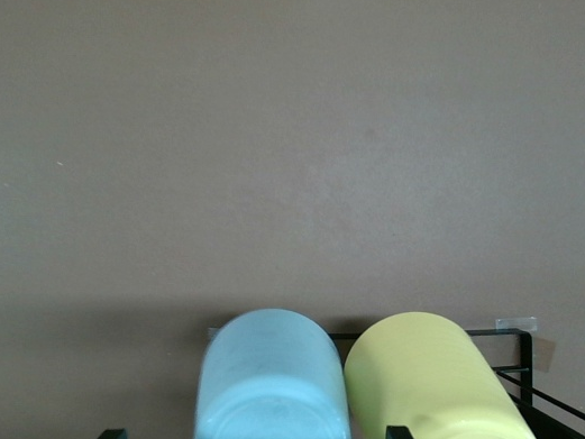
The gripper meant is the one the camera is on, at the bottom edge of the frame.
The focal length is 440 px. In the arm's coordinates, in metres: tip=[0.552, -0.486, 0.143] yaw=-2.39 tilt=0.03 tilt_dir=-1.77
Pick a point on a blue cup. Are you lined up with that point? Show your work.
Blue cup: pixel (272, 418)
Where the gripper would land: (259, 435)
Gap right in the image: about 0.005 m
Gap up in the image: about 0.008 m
Image right, in the arm's axes = (cos(yaw), sin(yaw)) = (cos(-2.39), sin(-2.39)) = (-0.731, -0.683)
Image up, in the arm's axes = (-sin(yaw), cos(yaw)) = (0.683, -0.731)
Move = gap right * image right + gap up * image up = 0.005 * (-0.731, -0.683) + 0.008 * (0.683, -0.731) = (0.002, -0.009) m
Goal = tip + move = (0.552, -0.486) + (0.002, -0.009) = (0.554, -0.495) m
Length of the move = sqrt(0.002^2 + (-0.009)^2) = 0.009 m
Lined up (within 0.02 m)? 0.009 < 0.02, so yes
